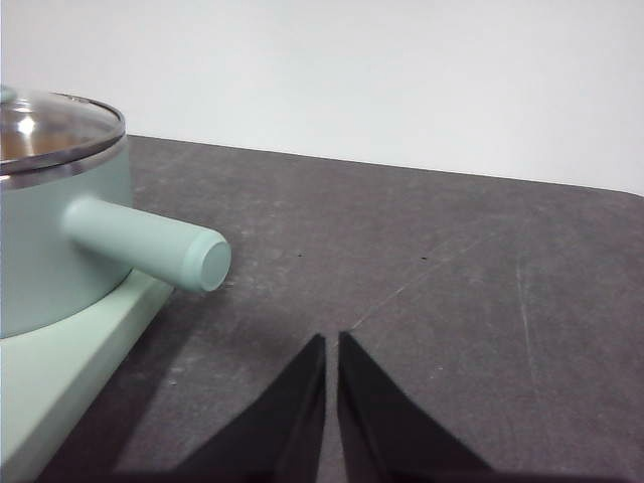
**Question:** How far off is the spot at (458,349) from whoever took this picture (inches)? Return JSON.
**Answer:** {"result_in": 13.6}

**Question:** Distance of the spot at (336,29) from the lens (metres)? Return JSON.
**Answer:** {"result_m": 0.643}

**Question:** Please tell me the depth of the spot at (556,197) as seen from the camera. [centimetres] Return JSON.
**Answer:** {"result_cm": 66.6}

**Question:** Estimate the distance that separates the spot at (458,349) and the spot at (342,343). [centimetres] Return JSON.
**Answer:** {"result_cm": 25.9}

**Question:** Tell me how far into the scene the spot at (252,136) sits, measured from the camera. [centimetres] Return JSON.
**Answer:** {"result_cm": 72.7}

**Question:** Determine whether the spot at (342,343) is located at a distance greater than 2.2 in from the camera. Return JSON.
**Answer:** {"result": true}

